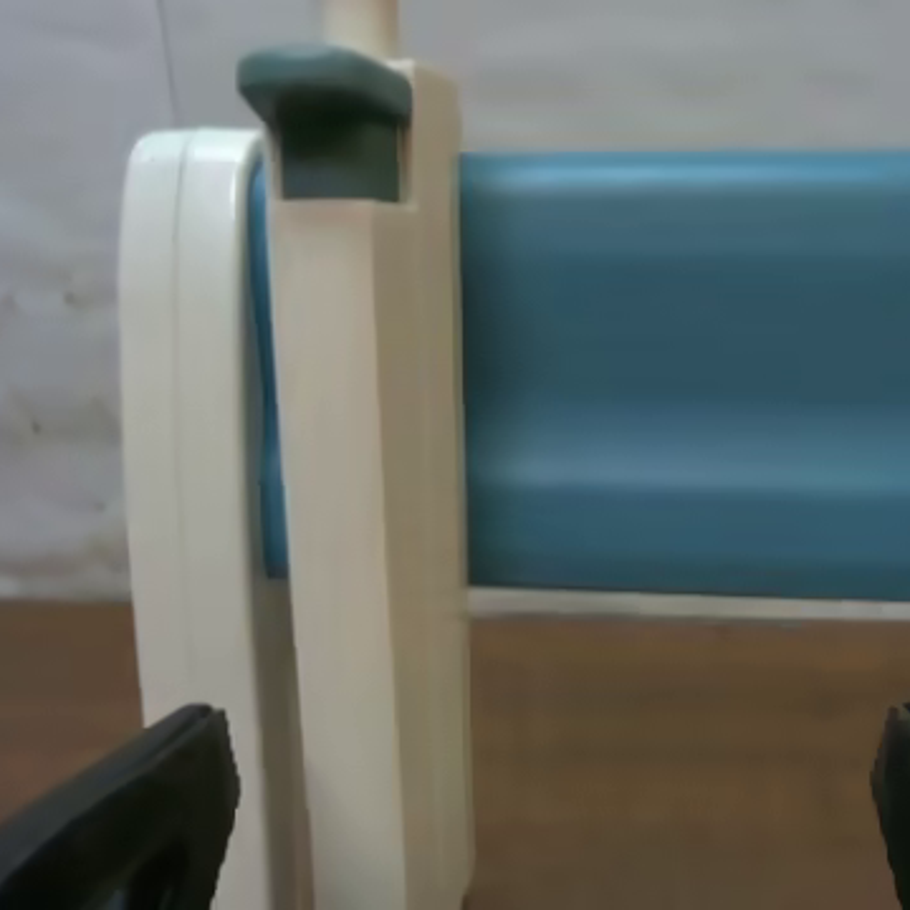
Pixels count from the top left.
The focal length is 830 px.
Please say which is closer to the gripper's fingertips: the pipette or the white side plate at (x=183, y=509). The pipette.
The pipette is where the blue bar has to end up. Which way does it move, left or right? Left.
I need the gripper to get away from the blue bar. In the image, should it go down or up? Down.
